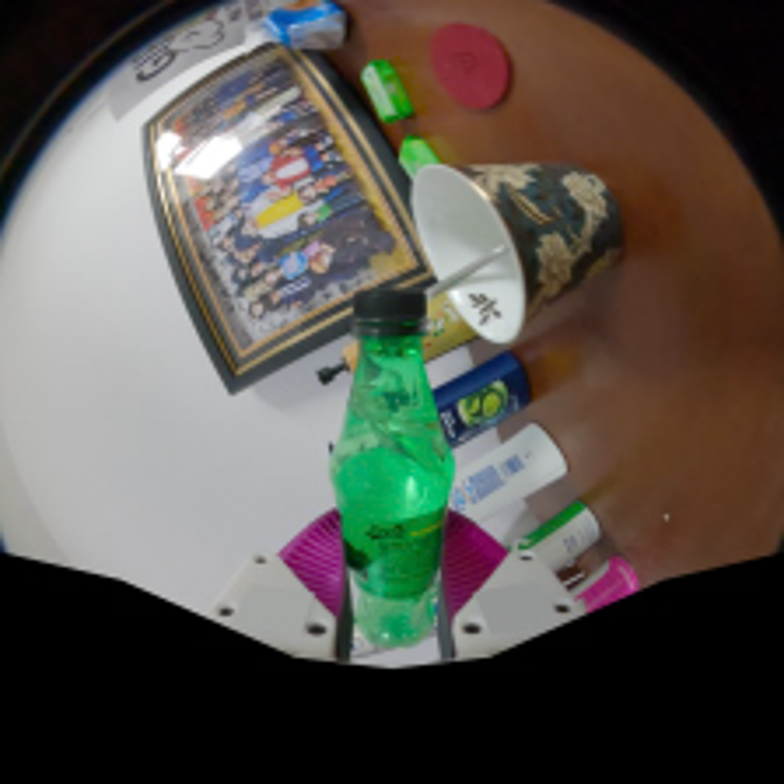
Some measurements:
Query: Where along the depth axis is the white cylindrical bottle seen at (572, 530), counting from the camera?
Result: ~11 inches.
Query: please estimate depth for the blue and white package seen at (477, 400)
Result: ~13 inches.
